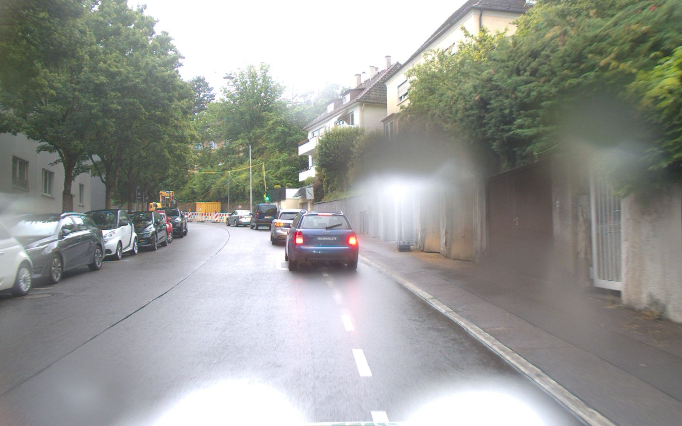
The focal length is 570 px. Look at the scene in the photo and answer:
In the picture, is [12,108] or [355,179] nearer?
[12,108]

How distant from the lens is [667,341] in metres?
6.20

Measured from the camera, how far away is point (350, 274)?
1374 cm

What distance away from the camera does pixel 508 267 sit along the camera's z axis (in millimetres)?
12773

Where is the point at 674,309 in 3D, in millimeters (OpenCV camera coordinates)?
(3986, 1164, 6976)

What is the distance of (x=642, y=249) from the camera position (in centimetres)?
772

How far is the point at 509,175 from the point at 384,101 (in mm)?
41256

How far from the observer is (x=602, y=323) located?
711 centimetres

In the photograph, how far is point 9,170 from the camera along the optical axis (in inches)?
966

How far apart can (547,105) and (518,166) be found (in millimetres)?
3258

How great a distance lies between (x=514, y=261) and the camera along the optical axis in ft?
40.4

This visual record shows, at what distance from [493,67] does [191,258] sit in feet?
36.2

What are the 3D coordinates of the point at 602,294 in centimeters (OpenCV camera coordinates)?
(403, 126, 901)

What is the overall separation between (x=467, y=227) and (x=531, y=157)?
5997 millimetres

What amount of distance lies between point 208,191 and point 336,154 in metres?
40.6

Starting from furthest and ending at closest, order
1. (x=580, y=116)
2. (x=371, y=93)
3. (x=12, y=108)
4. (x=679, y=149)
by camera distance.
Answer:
(x=371, y=93)
(x=12, y=108)
(x=580, y=116)
(x=679, y=149)

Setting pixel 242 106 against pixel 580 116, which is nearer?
pixel 580 116

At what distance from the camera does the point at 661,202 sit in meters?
7.23

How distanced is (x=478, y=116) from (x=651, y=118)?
14.4ft

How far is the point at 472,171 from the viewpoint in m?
15.1

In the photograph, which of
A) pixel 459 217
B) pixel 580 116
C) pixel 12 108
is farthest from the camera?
pixel 12 108

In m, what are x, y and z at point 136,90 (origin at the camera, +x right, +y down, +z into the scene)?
(-7.07, -3.83, 19.30)

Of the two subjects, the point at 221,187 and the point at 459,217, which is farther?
the point at 221,187
